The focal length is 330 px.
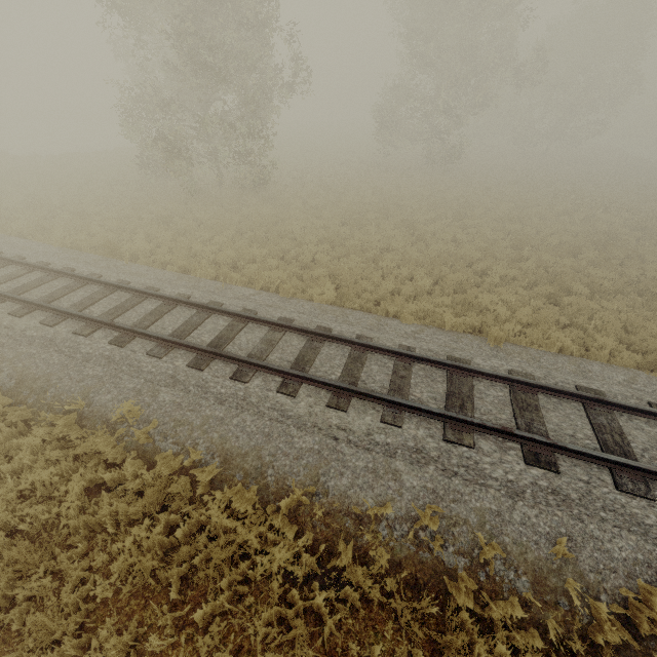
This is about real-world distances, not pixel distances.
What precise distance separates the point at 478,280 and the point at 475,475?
858cm

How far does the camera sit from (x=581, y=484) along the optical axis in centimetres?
545

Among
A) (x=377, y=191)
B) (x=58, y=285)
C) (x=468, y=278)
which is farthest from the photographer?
(x=377, y=191)

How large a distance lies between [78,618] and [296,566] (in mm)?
2781

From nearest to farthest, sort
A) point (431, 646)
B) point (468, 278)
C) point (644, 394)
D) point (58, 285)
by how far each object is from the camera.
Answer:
1. point (431, 646)
2. point (644, 394)
3. point (58, 285)
4. point (468, 278)

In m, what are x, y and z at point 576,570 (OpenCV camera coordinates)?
(3.48, 3.39, 4.61)

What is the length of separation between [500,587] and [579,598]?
918 mm

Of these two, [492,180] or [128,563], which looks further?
[492,180]

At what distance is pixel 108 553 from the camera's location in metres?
4.93

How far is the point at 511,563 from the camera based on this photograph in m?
4.73

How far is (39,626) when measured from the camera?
393 cm

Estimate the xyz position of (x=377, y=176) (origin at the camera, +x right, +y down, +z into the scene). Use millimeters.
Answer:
(3743, -11703, 25219)

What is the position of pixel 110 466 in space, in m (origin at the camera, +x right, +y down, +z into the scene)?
(-3.99, 2.53, 6.01)

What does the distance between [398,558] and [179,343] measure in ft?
19.9

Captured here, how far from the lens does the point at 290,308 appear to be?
961cm

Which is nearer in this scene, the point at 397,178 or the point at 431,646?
the point at 431,646

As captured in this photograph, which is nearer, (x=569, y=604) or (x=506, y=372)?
(x=569, y=604)

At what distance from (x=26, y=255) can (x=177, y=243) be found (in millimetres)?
4803

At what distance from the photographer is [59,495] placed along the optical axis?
5582mm

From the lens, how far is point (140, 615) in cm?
439

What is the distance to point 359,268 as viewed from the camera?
12008 mm

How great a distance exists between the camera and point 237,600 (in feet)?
15.0
